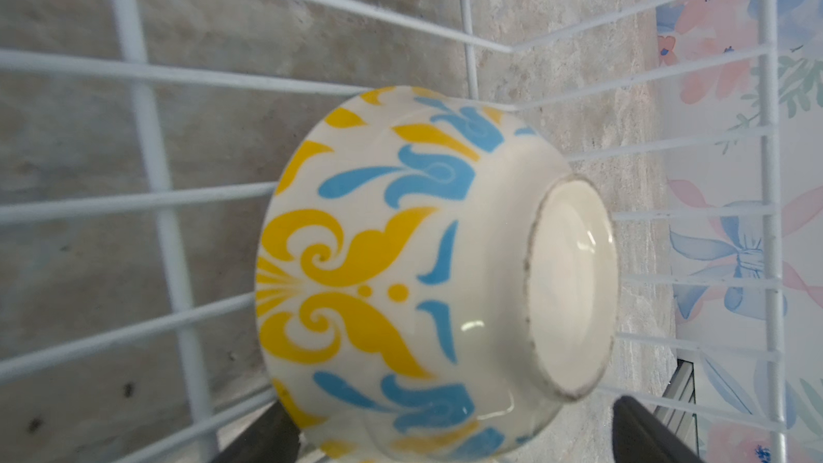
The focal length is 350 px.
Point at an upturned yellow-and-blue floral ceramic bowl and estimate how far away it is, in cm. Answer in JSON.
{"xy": [397, 262], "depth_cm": 7.5}
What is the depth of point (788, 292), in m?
0.42
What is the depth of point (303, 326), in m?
0.08
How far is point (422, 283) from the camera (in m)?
0.07
